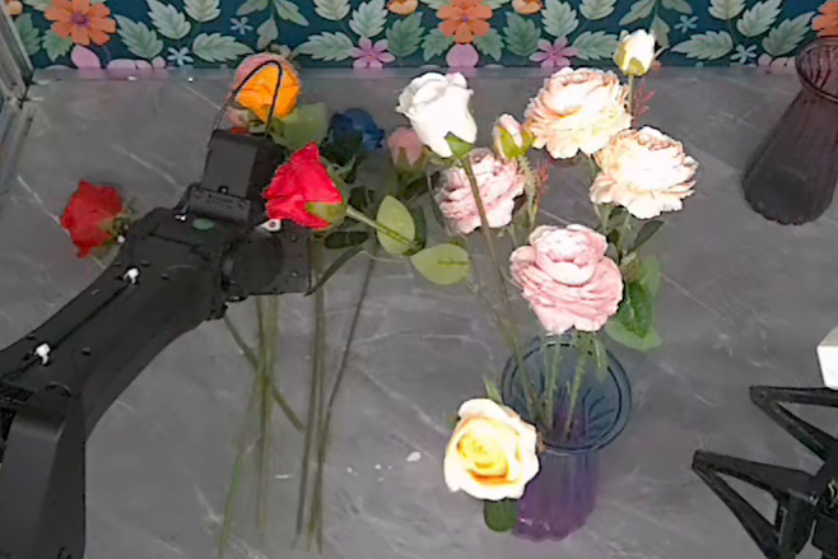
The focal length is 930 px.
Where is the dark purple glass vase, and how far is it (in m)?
(794, 176), 1.078 m
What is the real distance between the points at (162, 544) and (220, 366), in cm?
18.1
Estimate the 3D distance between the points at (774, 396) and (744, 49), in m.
0.688
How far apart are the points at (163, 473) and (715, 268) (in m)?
0.621
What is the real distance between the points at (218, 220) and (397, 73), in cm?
60.9
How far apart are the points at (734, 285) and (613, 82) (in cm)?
46.2
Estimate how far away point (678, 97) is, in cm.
122.1
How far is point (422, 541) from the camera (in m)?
0.855
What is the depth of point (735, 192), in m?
1.104
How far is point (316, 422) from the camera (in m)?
0.919
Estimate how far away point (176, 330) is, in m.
0.617
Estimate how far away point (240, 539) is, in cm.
85.9
